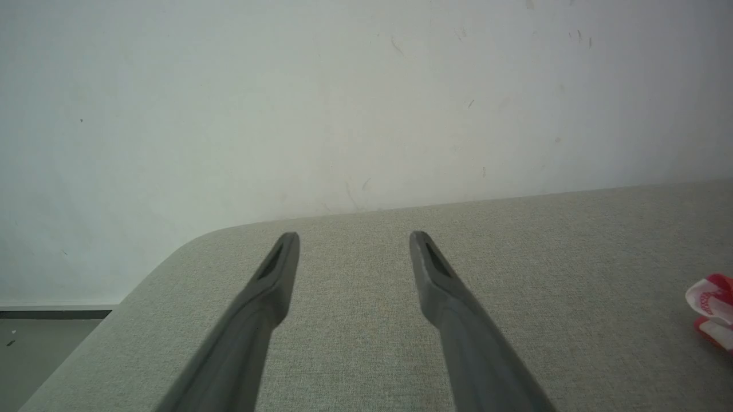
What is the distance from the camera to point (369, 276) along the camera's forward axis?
298mm

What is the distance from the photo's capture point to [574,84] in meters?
0.457

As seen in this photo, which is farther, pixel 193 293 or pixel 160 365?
pixel 193 293

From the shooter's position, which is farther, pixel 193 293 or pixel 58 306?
pixel 58 306

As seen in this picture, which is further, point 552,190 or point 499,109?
point 552,190

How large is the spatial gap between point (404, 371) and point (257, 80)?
1.557 feet

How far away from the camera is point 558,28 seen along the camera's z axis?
410mm

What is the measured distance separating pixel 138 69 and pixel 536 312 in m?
0.669

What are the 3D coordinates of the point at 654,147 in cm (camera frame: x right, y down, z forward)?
(55.8, -10.2, 50.6)

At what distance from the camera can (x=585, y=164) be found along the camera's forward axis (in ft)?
1.739

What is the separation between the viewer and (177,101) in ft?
1.623

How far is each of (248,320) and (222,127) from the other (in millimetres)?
535

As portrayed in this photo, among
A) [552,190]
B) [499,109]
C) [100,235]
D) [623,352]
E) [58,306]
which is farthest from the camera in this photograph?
[58,306]

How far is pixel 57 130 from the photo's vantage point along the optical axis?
0.534 meters

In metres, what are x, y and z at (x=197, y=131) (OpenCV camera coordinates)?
(-0.317, -0.131, 0.523)

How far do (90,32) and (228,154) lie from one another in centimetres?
29.7

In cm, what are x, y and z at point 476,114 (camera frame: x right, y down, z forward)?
(19.7, -15.2, 48.9)

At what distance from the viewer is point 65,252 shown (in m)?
0.705

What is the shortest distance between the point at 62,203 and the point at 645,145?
1.263m

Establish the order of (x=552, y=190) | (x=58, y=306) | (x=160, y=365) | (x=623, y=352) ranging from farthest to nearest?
(x=58, y=306), (x=552, y=190), (x=160, y=365), (x=623, y=352)

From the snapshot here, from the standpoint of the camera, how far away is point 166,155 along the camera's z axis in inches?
21.65

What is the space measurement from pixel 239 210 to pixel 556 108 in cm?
65.7

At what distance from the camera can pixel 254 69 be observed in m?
0.462
